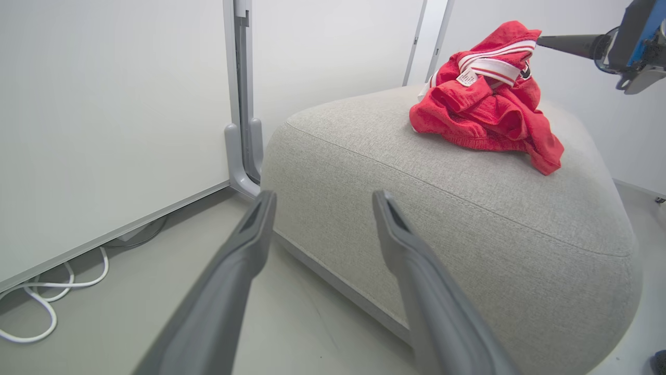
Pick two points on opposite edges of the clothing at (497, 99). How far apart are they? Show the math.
True size ≈ 18.8 cm
Opposite edges: (481, 150), (523, 24)
Size in the image = sqrt((523 - 481)^2 + (150 - 24)^2) = 133 px
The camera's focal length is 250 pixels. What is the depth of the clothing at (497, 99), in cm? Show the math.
Depth = focal length * true size / size in the image = 250 * 18.8 / 133 = 35.3 cm
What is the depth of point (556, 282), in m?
0.240
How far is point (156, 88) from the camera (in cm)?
48.5
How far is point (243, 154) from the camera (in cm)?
74.8
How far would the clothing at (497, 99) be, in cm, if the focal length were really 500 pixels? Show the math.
Depth = focal length * true size / size in the image = 500 * 18.8 / 133 = 70.7 cm
